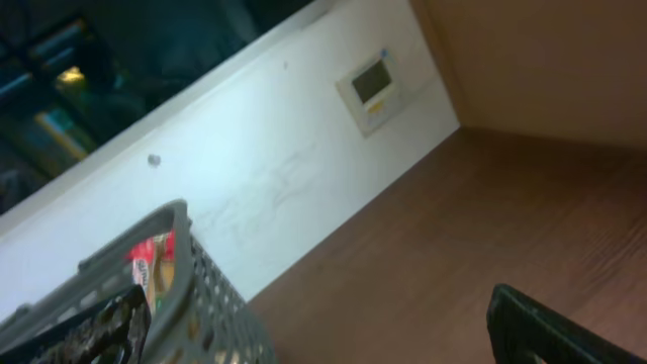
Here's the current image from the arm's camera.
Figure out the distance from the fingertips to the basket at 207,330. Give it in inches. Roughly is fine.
10

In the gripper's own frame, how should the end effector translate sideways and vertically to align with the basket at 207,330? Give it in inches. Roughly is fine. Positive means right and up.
(-4, -7)

